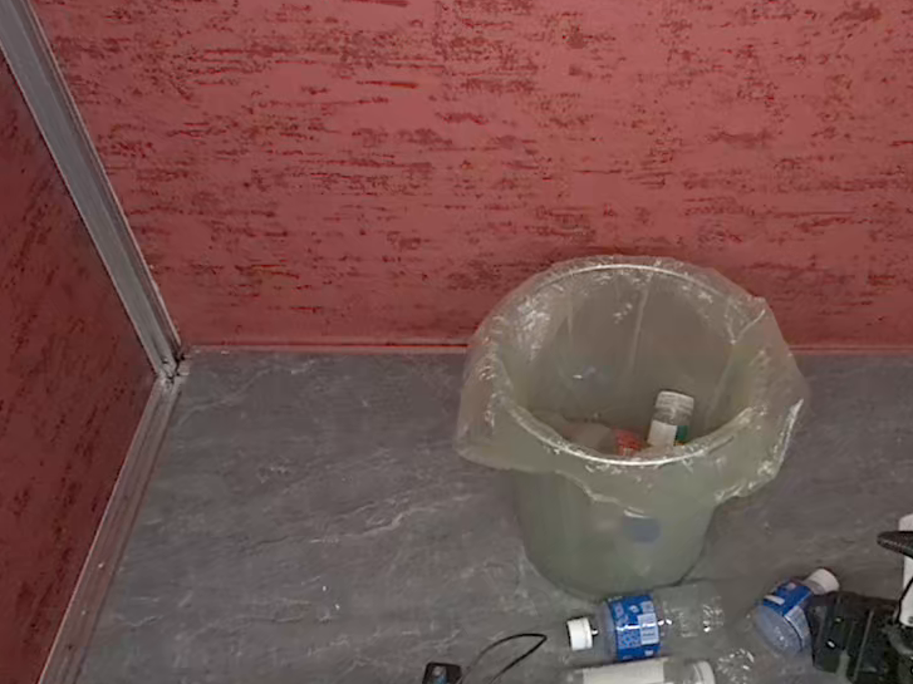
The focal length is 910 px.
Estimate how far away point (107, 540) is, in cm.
111.1
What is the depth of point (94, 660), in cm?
96.2
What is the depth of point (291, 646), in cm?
97.9
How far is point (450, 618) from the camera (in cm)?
99.1
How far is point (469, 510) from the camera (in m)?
1.085
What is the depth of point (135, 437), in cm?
121.7
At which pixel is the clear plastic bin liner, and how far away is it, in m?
(642, 388), 1.010 m
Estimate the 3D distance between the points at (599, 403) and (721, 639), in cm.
29.0
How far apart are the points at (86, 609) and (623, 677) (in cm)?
62.6
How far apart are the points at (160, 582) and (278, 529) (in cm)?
14.0
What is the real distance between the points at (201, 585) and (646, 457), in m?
0.557
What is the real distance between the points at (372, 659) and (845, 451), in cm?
62.0
